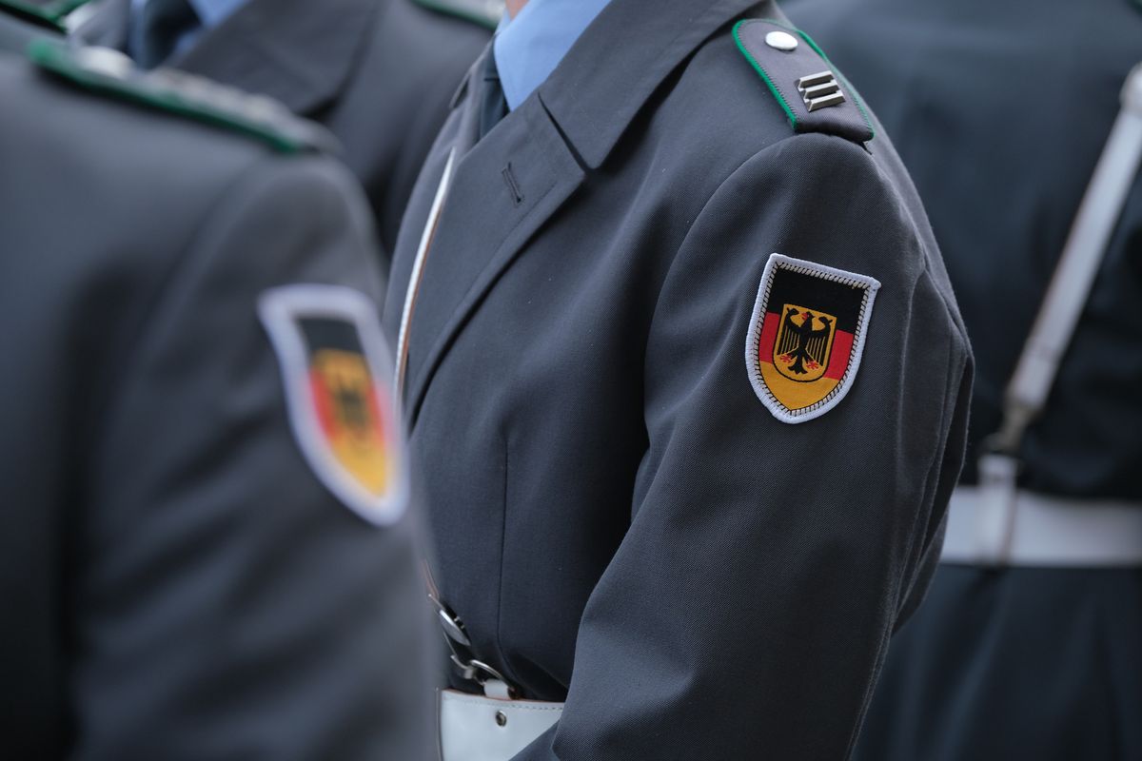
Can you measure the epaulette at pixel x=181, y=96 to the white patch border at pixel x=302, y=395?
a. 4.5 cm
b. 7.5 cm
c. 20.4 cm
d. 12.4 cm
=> d
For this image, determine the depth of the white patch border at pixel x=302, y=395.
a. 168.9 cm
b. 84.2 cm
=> b
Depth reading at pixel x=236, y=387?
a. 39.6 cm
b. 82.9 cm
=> b
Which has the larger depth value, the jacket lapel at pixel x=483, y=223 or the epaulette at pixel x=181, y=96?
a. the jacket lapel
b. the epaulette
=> a
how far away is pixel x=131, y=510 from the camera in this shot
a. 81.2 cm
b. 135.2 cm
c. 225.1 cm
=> a
